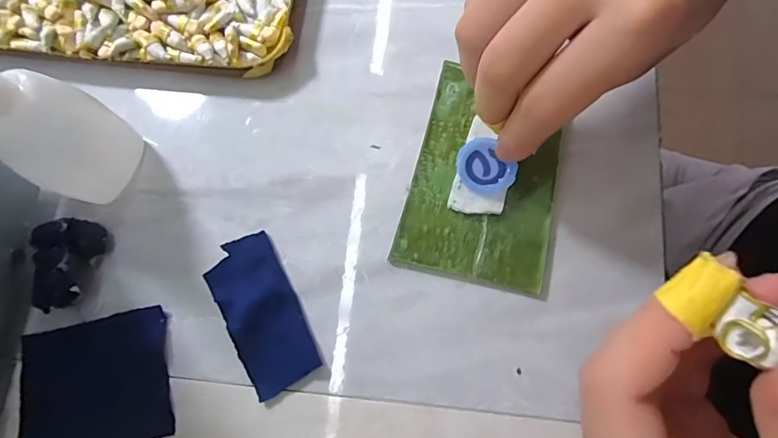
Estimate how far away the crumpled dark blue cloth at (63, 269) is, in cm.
20.6
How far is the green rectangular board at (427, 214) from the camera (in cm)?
21.8
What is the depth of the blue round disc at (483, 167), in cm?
21.1
